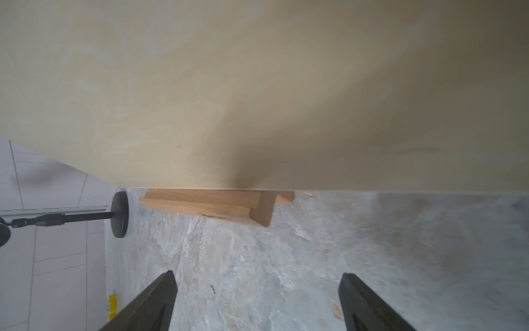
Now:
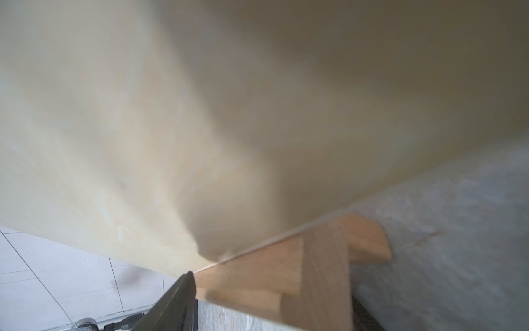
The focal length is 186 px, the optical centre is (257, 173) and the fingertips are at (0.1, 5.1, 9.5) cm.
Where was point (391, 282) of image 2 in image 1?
[288, 213]
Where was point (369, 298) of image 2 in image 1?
[276, 219]
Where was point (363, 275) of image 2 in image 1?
[277, 208]
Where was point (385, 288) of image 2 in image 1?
[284, 216]
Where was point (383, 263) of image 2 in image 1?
[288, 204]
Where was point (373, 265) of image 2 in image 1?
[283, 205]
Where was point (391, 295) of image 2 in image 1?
[286, 218]
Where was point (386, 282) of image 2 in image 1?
[285, 213]
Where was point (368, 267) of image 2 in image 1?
[280, 205]
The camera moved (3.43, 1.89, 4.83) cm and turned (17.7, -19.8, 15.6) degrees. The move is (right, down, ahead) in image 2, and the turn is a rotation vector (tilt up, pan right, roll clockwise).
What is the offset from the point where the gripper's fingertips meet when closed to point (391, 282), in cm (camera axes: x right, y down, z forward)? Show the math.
Match in image 1: (288, 213)
Lens distortion: small
Without the rotation = (288, 213) rotated by (-17.7, 19.8, -15.6) degrees = (393, 268)
Shift in y = 268 - 282 = -14 px
Pixels from centre = 268 - 173 = 95 px
Depth = (focal length × move down - pixels from centre × move ahead) / shift = (186 × 1.89 - 95 × 4.83) / (-14) = (351.54 - 458.85) / (-14) = -107.31 / (-14) = 7.7 cm
Right of the camera ≈ 5.6 cm
Down from the camera ≈ 4.2 cm
Offset = (right, down, depth) - fingertips = (5.6, 4.2, 7.7) - (0.1, 5.1, 9.5) = (5.5, -0.9, -1.8) cm
Between the fingers? no
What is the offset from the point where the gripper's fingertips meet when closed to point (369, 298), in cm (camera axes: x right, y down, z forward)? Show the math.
Match in image 1: (276, 219)
Lens distortion: small
Without the rotation = (276, 219) rotated by (-17.7, 19.8, -15.6) degrees = (379, 279)
Shift in y = 279 - 298 = -19 px
Pixels from centre = 279 - 173 = 106 px
Depth = (focal length × move down - pixels from centre × move ahead) / shift = (186 × 1.89 - 106 × 4.83) / (-19) = (351.54 - 511.98) / (-19) = -160.44 / (-19) = 8.4 cm
Right of the camera ≈ 5.2 cm
Down from the camera ≈ 5.3 cm
Offset = (right, down, depth) - fingertips = (5.2, 5.3, 8.4) - (0.1, 5.1, 9.5) = (5.1, 0.2, -1.1) cm
Between the fingers? no
